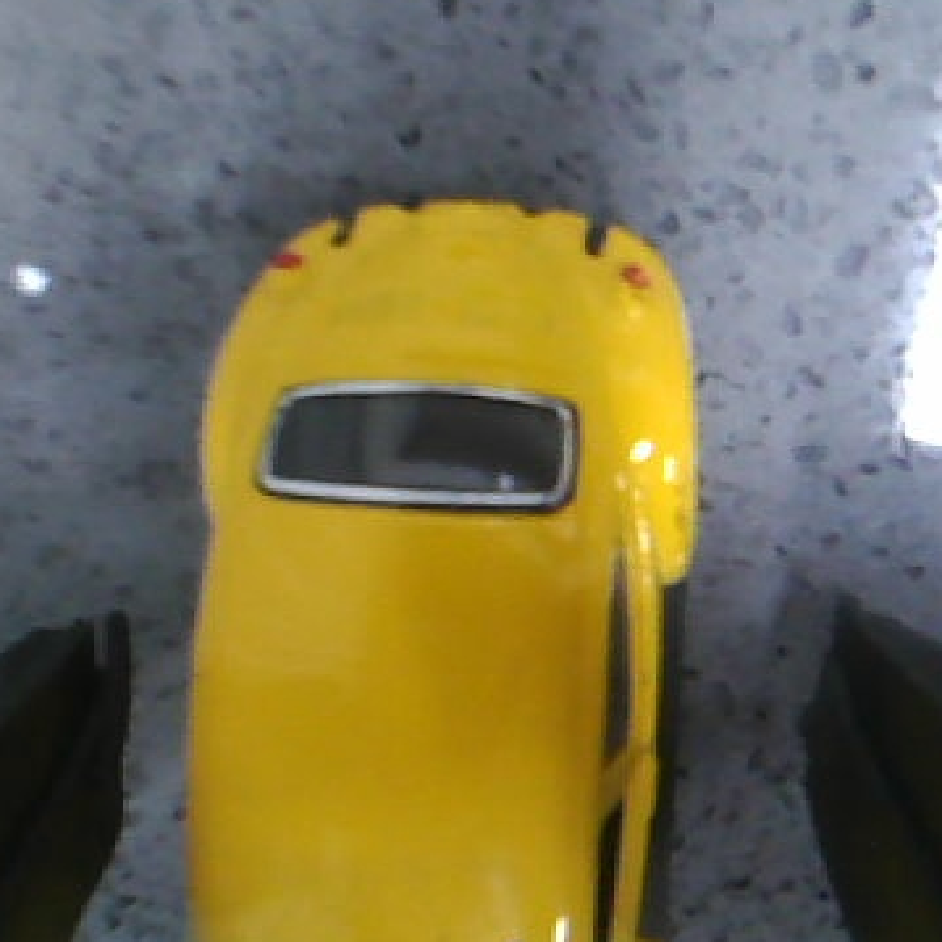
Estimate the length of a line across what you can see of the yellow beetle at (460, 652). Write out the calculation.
True size ≈ 4.0 cm
Endpoints: (199, 641), (663, 662)
Size in the image = √((663 - 199)² + (662 - 641)²) = 464 px
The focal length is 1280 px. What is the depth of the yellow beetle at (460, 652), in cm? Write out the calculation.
Depth = focal length × true size / size in the image = 1280 × 4.0 / 464 = 11.0 cm
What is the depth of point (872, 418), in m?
0.131
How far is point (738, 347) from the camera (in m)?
0.133
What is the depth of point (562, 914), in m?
0.102
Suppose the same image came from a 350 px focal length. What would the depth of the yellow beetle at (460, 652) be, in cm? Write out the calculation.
Depth = focal length × true size / size in the image = 350 × 4.0 / 464 = 3.0 cm
